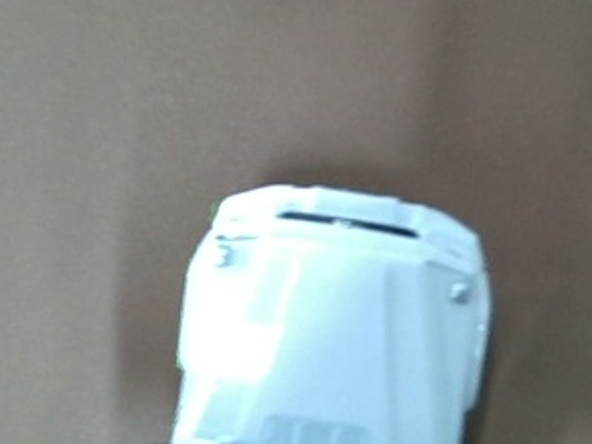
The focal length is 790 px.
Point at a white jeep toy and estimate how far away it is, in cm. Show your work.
Pixel: (335, 317)
Opposite edges: (182, 372), (472, 405)
Apparent span = √((472 − 182)² + (405 − 372)²) = 292 px
Real span ≈ 4.7 cm
Distance = focal length × real span ÷ apparent span = 790 × 4.7 ÷ 292 = 12.7 cm
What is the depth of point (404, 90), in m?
0.149
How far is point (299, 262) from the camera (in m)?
0.125
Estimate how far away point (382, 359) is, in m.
0.123
